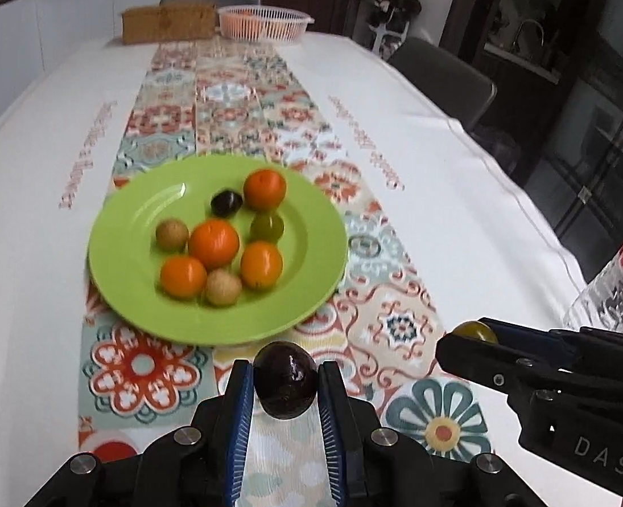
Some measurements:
(1) What's the distance to the white basket at (264,21) from the camera position?
A: 202.6cm
B: 333.0cm
C: 123.3cm
D: 75.0cm
Solution: D
(2) From this vantage point, how far off is the green plate at (130,243)?
A: 42.7cm
B: 26.6cm
Solution: B
(3) Looking at this photo, what's the depth of the dark plum at (287,380)?
A: 53.7cm
B: 11.3cm
C: 19.0cm
D: 31.9cm
Solution: B
(4) how far past the spot at (322,53) is the spot at (567,158), depth-wise
A: 65.7cm
B: 46.2cm
C: 32.5cm
Solution: C
(5) does the wicker box at (167,24) sit further than 30cm away from the lens
A: No
B: Yes
Solution: B
(6) What's the length of the vector from the spot at (567,158) to the wicker box at (167,24)?
A: 1214.5cm
B: 150.2cm
C: 301.4cm
D: 605.0cm
Solution: B
